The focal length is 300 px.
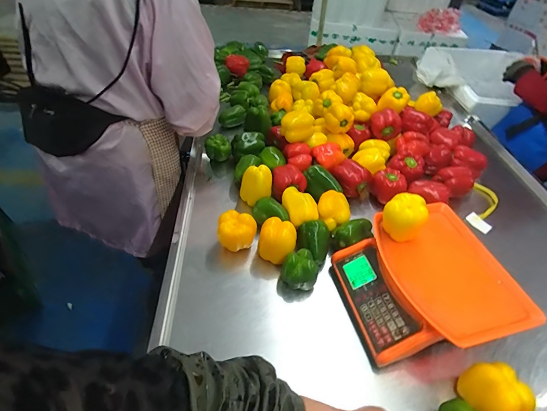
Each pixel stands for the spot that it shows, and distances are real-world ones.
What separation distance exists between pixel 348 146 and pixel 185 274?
626 millimetres

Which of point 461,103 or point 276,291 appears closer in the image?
point 276,291

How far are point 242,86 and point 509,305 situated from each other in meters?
1.047

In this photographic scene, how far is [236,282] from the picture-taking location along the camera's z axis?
66.2 centimetres

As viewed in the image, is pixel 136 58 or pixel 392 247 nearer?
pixel 392 247

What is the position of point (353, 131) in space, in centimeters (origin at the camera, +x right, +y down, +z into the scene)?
(25.9, -24.0, 97.3)

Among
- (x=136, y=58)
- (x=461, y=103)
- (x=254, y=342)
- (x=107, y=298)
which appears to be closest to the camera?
(x=254, y=342)

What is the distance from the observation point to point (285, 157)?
89.4 centimetres

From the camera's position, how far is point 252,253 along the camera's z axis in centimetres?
72.1

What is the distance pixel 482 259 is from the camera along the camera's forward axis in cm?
60.2

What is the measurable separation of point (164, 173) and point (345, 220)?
54.6 cm

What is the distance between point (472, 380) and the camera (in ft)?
1.664

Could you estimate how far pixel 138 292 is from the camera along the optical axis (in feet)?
5.000

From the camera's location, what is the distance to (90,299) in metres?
1.483

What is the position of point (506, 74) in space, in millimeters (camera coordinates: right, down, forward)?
(951, -534, 1227)

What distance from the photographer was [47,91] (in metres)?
0.693

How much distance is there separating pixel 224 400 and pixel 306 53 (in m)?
1.613

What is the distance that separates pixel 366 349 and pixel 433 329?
0.416 feet

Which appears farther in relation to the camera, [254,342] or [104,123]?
[104,123]

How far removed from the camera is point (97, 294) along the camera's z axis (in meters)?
1.494

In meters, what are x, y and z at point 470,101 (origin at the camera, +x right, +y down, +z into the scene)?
(0.847, -0.444, 1.291)

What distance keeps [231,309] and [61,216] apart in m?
0.813

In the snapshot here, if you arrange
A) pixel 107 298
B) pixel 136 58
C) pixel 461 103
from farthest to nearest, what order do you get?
pixel 107 298
pixel 461 103
pixel 136 58
